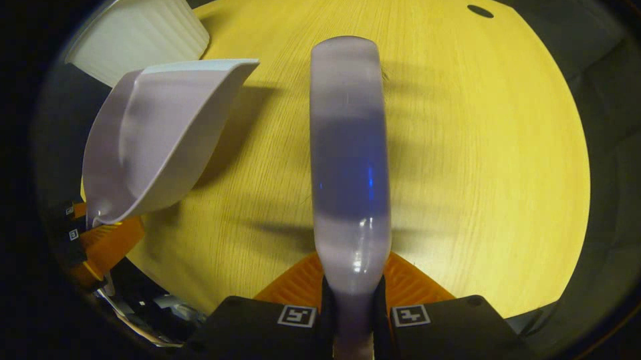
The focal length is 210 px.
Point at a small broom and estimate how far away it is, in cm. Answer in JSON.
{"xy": [347, 155], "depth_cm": 9.2}
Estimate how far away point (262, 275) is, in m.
0.158
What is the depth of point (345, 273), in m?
0.090
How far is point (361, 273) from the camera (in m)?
0.089
